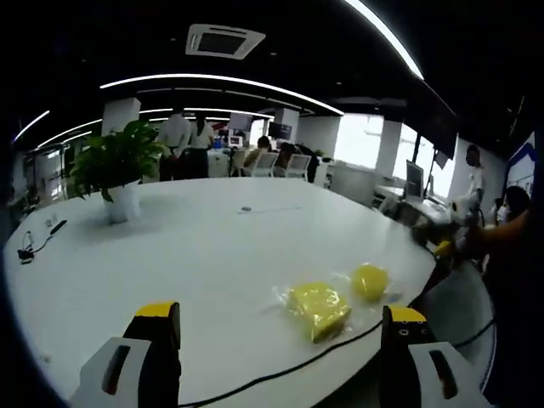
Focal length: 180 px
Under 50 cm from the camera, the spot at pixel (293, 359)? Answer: Yes.
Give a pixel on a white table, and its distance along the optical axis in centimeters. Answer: (195, 255), 37 cm
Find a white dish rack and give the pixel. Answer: This photo doesn't show any white dish rack.
